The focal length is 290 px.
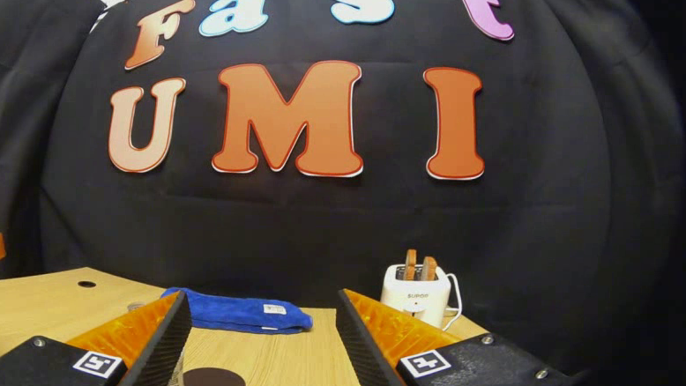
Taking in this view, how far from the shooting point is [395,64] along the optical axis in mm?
615

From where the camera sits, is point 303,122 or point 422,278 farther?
point 303,122

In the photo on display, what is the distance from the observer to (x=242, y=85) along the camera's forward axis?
0.623 meters

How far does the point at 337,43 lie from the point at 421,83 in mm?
239

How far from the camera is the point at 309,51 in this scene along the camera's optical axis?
627 mm

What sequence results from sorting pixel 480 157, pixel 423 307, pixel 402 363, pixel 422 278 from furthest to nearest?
pixel 480 157 → pixel 422 278 → pixel 423 307 → pixel 402 363

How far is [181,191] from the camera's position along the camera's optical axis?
0.619 meters

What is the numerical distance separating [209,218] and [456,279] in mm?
624

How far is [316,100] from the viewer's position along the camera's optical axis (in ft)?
2.020

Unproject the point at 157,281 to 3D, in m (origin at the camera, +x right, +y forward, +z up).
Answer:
(-0.486, 0.620, -0.294)

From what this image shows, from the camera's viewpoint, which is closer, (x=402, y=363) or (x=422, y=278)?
(x=402, y=363)

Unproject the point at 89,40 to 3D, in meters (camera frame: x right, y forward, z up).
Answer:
(-1.065, 0.684, 0.787)

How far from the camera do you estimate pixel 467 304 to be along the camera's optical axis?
62.0cm

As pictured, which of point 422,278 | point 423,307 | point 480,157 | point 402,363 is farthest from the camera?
point 480,157

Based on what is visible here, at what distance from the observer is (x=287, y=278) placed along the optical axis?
0.628m

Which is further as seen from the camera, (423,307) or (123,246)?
(123,246)

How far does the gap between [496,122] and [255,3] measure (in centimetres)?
78.8

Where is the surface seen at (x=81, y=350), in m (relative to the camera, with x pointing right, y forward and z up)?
(-0.079, 0.048, -0.065)

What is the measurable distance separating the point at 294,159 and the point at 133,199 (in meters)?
0.474

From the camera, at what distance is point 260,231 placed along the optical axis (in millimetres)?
620

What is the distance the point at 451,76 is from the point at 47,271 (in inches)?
60.66

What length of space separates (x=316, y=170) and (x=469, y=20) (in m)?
0.673

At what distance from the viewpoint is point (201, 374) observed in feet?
1.016
